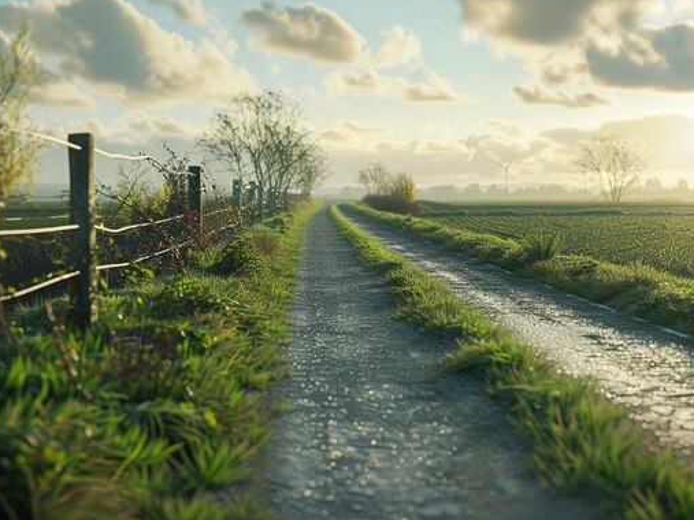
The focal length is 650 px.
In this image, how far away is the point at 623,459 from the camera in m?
3.66

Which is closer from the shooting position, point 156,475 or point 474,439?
point 156,475

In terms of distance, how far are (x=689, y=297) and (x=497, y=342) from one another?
14.3 feet

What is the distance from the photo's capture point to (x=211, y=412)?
164 inches

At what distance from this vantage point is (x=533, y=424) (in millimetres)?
4307

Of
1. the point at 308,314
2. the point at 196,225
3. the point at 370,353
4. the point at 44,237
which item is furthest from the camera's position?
the point at 44,237

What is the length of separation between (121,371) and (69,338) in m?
1.03

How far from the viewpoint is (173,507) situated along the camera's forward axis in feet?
10.0

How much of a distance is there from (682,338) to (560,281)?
447 cm

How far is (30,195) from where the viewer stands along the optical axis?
15.7 feet

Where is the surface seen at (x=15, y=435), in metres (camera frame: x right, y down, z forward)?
(-1.55, 0.82, 3.03)

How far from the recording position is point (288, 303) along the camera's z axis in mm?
9945

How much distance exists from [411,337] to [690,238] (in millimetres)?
25023

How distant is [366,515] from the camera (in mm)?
3255

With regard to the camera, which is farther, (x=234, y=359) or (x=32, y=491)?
(x=234, y=359)

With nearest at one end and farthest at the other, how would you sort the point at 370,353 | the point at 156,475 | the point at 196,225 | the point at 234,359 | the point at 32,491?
the point at 32,491, the point at 156,475, the point at 234,359, the point at 370,353, the point at 196,225

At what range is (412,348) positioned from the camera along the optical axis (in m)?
7.03

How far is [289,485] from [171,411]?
33.6 inches

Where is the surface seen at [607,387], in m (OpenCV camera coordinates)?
(2.27, 1.12, 5.64)

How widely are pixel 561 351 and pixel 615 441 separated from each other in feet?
11.3

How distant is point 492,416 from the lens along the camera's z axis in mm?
4738

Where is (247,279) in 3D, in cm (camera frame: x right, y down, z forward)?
(-167, 33, 1077)

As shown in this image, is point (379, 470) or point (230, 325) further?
point (230, 325)
